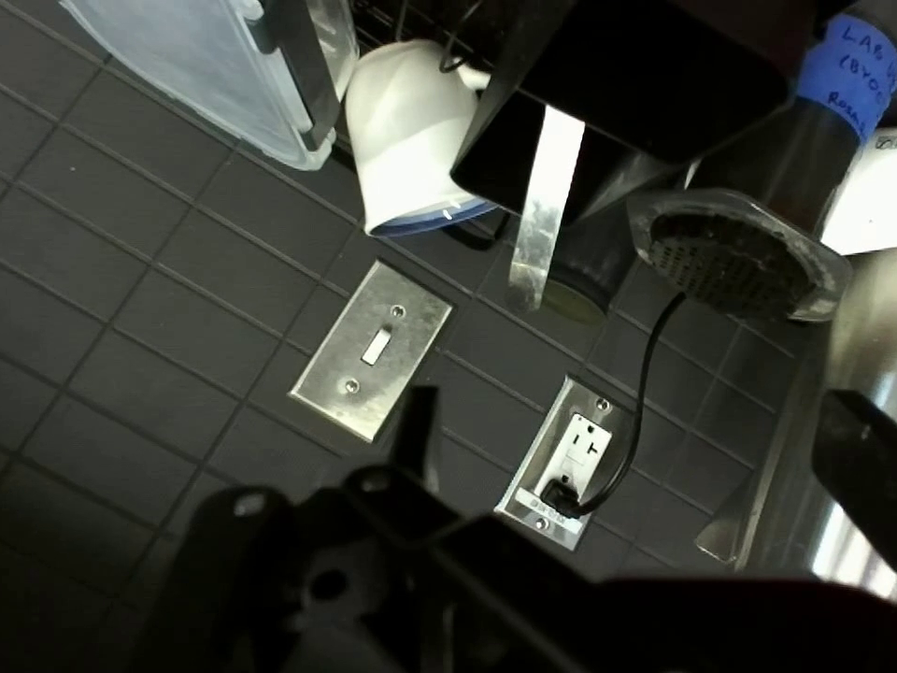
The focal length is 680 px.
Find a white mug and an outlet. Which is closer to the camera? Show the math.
White mug: at (409, 131), depth ≈ 37.1 cm
Outlet: at (580, 448), depth ≈ 50.5 cm
Depths: 37.1 < 50.5
Answer: white mug
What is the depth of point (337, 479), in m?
0.467
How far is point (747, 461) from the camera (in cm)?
54.1
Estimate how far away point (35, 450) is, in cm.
42.6
